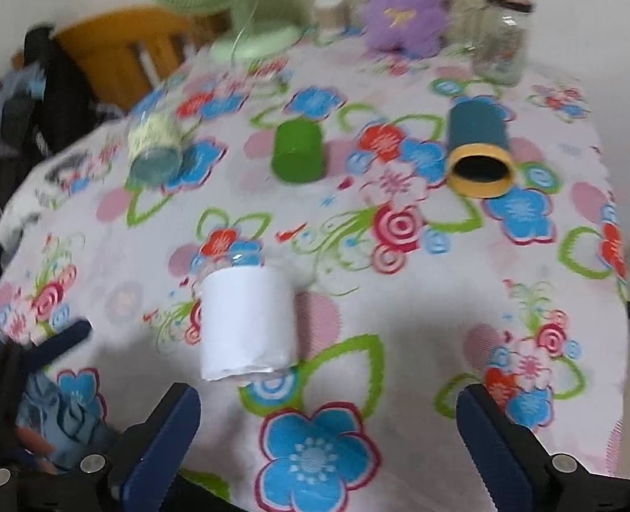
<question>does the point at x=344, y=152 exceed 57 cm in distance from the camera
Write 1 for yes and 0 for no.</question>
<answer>0</answer>
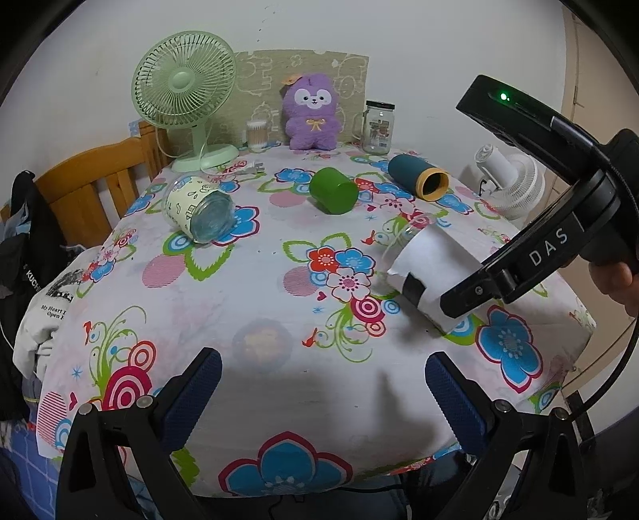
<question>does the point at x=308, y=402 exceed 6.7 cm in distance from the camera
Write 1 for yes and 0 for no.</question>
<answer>1</answer>
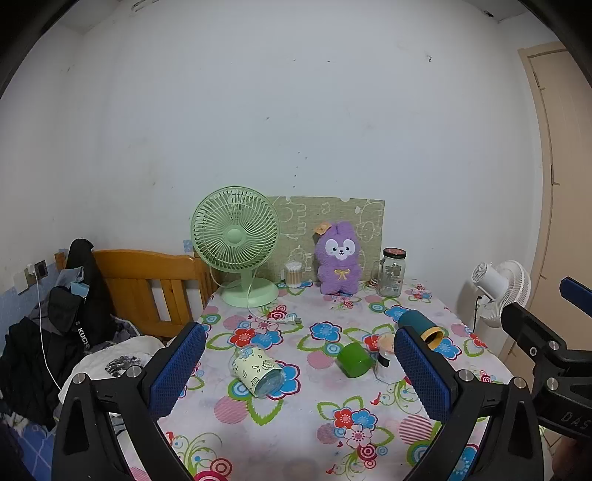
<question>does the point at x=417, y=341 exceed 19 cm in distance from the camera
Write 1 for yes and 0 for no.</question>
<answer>0</answer>
